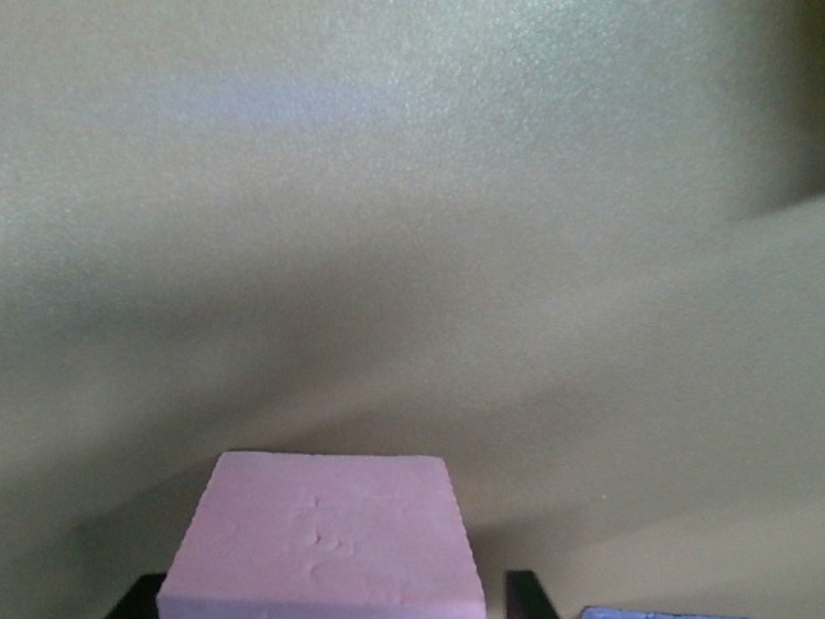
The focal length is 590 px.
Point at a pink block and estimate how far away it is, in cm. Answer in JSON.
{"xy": [322, 593], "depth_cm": 11.2}
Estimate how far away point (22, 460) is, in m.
0.16
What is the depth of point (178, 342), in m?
0.15
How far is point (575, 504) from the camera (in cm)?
17.2
